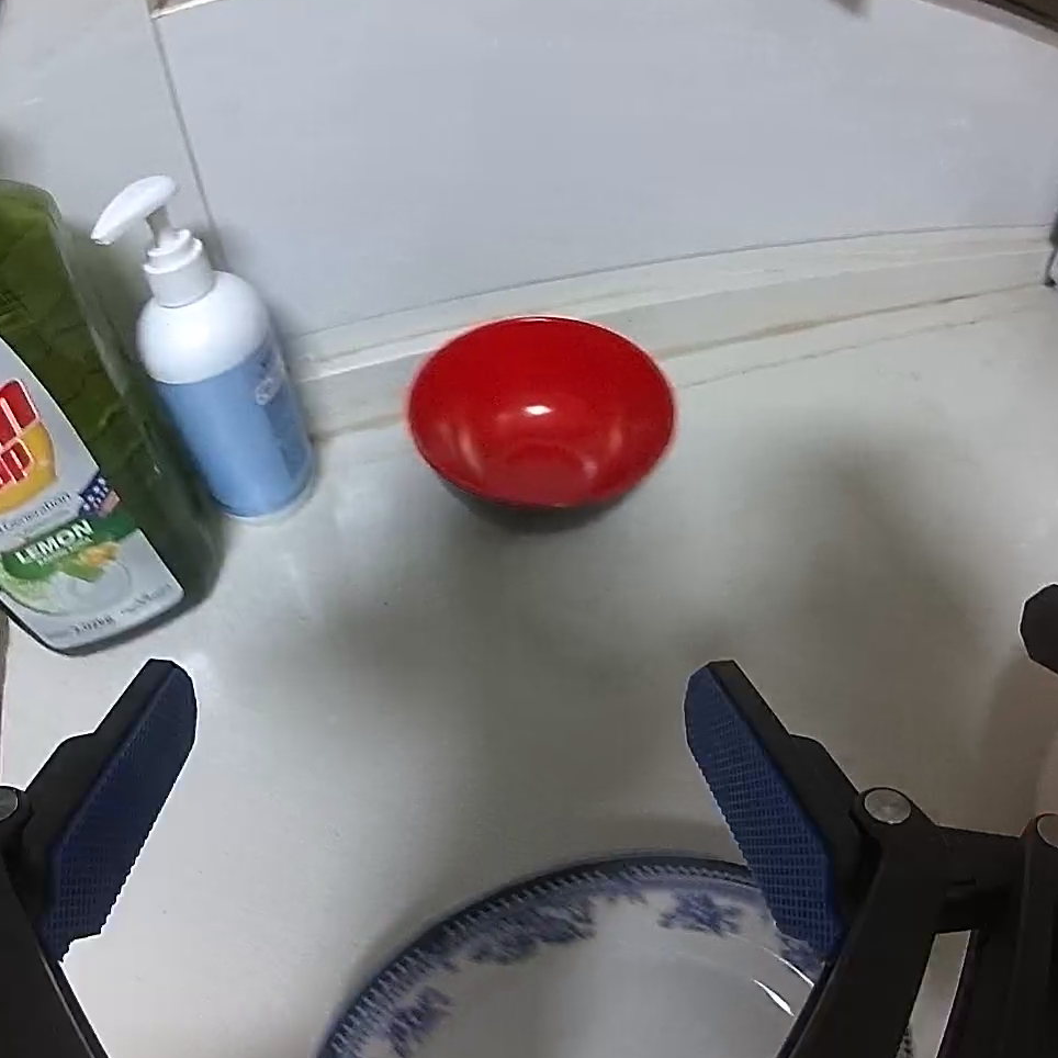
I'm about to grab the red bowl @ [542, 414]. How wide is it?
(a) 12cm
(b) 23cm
a
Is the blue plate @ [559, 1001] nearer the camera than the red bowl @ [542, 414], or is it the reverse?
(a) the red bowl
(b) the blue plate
b
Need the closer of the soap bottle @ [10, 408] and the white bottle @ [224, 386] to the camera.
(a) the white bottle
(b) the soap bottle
b
